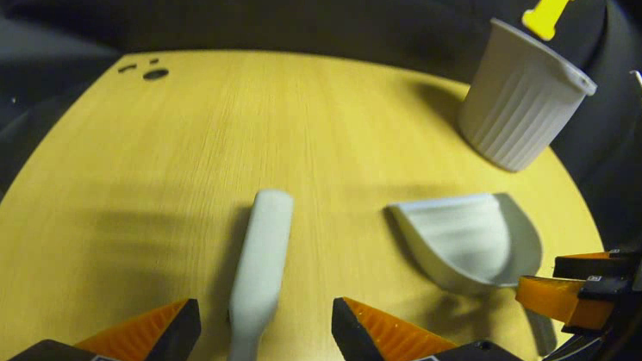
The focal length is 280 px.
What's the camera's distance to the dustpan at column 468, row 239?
around 12.8 in
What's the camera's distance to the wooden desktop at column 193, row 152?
around 13.8 in
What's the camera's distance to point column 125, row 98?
around 16.1 in
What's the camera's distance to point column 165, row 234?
around 10.2 in
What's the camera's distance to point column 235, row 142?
around 14.9 in
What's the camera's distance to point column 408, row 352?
around 3.5 in
